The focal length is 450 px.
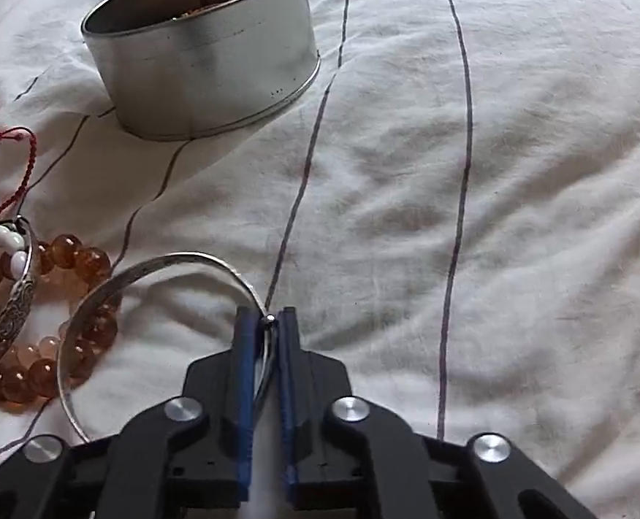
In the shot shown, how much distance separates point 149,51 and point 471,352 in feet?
0.462

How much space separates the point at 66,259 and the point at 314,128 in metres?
0.097

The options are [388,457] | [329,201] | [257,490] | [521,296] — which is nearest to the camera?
[388,457]

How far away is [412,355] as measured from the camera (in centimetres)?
11.6

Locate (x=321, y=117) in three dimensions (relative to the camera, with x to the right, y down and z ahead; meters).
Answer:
(0.001, -0.051, 0.158)

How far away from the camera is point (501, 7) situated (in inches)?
7.49

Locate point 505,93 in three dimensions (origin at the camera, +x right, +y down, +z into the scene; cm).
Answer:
(7.2, -6.1, 15.3)

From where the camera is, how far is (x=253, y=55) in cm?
14.9

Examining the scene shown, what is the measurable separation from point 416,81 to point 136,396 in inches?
5.80

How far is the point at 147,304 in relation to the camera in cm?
12.7

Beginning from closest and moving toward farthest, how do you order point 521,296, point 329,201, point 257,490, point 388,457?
point 388,457
point 257,490
point 521,296
point 329,201

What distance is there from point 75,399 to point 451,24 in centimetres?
21.2

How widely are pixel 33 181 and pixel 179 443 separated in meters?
0.138

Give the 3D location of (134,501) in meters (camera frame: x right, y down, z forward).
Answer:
(-0.026, 0.037, 0.056)

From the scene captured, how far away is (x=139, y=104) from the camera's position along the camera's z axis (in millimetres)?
157

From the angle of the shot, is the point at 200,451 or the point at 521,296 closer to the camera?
the point at 200,451

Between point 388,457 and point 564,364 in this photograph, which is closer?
point 388,457

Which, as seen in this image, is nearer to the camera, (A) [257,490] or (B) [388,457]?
(B) [388,457]

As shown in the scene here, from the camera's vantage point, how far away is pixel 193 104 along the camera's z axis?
0.506 ft

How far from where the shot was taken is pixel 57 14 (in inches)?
9.09

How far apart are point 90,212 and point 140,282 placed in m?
0.040

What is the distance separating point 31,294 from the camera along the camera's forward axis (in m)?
0.119

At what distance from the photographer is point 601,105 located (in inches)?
5.83
